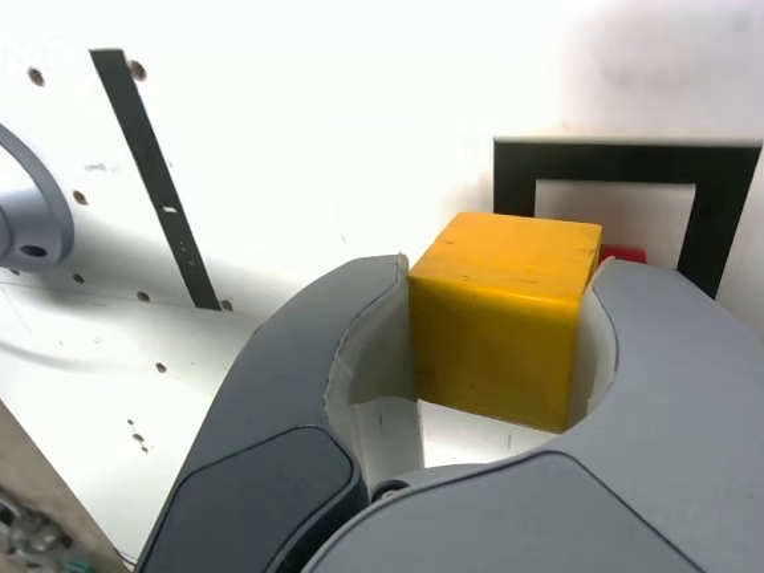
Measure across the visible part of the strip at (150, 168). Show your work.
Actual span ≈ 14.8 cm
Endpoints: (105, 49), (204, 308)
Span in the image = √((204 − 105)² + (308 − 49)²) = 277 px
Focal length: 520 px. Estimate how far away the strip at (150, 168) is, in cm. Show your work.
Distance from the camera = focal length × actual span / span in the image = 520 × 14.8 / 277 = 27.8 cm
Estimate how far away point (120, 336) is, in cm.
37.2
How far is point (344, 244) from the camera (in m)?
0.266
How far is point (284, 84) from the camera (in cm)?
22.4
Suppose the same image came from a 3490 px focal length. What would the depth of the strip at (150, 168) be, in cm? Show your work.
Distance from the camera = focal length × actual span / span in the image = 3490 × 14.8 / 277 = 186.5 cm
